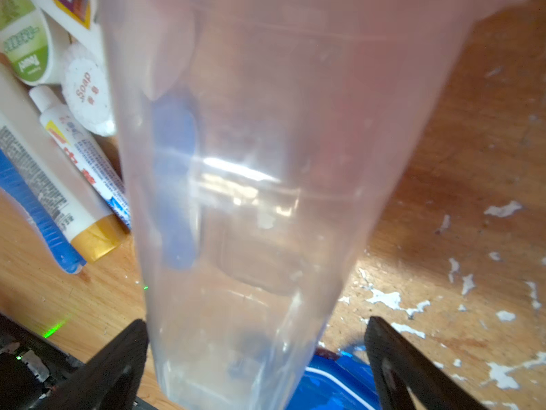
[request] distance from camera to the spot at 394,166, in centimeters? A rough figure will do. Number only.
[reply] 10
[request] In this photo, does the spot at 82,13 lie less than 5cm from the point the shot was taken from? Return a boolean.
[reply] false
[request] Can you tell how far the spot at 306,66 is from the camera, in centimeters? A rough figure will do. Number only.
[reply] 10
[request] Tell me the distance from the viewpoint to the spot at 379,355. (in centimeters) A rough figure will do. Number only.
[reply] 10
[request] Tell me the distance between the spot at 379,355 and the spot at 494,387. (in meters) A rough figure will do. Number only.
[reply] 0.08
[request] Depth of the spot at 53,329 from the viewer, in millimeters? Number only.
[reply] 227
